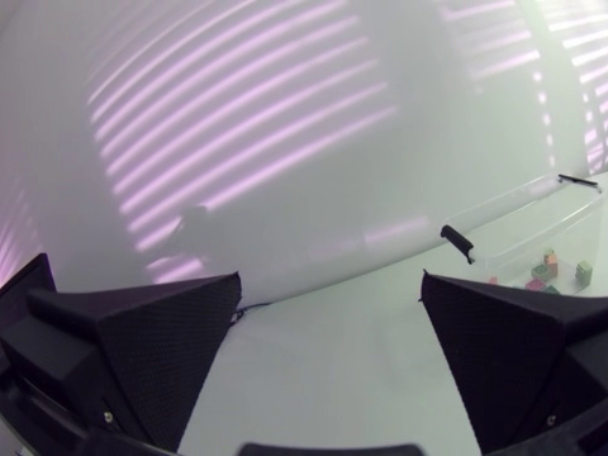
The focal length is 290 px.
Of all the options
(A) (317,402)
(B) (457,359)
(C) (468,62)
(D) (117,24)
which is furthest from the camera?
(D) (117,24)

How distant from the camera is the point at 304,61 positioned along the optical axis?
2.161 feet

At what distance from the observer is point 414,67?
2.072 feet

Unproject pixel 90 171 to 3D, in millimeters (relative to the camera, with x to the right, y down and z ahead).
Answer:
(-773, -181, 809)

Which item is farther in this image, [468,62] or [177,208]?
[177,208]

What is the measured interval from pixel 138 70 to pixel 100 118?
22.0 cm

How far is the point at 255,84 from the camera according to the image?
2.256 ft

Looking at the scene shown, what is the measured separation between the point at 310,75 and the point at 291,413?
75.4 centimetres

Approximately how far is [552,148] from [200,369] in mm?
1035

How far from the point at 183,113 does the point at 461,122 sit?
0.785 m

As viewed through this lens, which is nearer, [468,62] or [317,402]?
[317,402]

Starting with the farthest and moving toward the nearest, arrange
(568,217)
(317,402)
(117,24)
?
(117,24) → (568,217) → (317,402)

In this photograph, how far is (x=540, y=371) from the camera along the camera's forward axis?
39 mm

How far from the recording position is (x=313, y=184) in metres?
0.750

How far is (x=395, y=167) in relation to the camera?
71.6 cm

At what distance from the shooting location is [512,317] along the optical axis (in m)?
0.050

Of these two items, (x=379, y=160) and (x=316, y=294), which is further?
(x=316, y=294)

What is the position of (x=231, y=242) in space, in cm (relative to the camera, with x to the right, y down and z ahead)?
(-21.3, 4.4, 82.1)

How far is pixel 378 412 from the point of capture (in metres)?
0.356

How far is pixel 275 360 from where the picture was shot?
1.911 ft

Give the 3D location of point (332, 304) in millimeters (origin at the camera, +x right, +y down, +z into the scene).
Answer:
(70, 196, 713)

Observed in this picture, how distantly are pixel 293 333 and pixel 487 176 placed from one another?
2.225 ft

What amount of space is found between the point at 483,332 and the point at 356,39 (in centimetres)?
77.3
